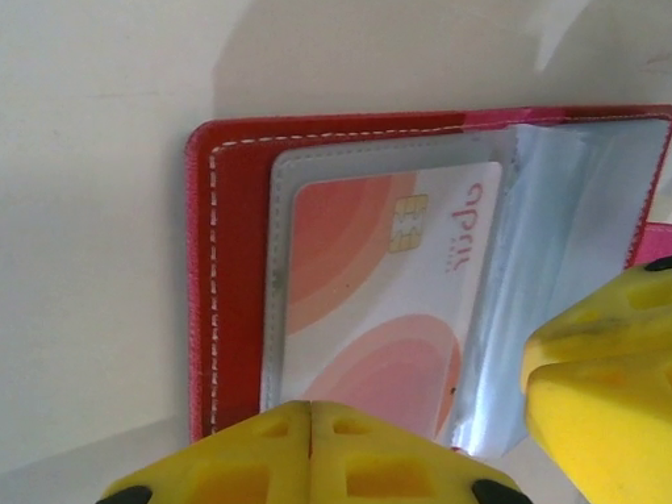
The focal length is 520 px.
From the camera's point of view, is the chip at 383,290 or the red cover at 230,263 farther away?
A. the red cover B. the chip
B.
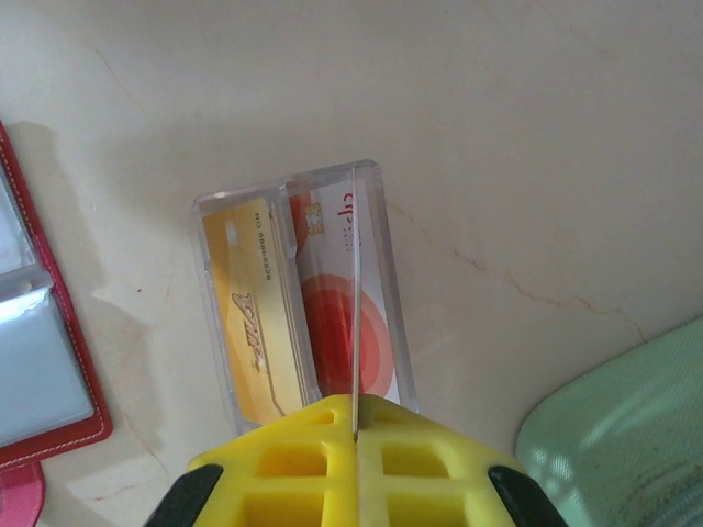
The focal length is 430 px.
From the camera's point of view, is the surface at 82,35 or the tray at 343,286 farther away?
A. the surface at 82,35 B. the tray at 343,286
A.
